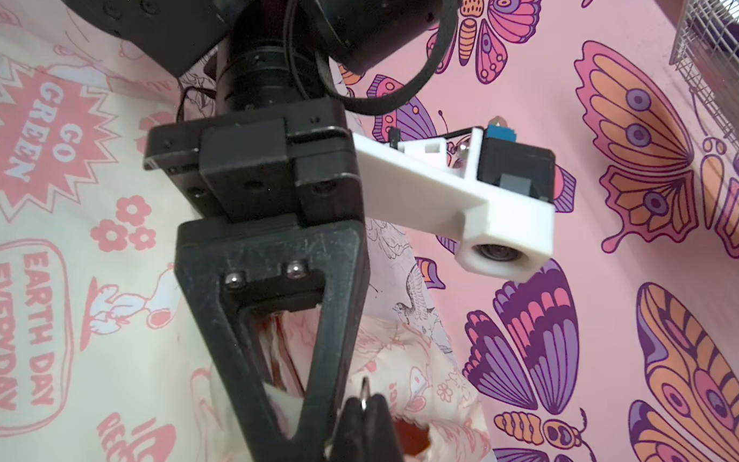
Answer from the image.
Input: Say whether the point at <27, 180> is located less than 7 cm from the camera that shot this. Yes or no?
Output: no
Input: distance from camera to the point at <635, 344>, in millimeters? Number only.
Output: 399
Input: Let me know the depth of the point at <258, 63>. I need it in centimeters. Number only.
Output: 14.9
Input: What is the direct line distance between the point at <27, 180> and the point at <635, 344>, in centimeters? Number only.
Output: 52.3
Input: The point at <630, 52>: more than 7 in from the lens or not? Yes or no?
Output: yes
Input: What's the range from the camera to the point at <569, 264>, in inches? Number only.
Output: 16.9
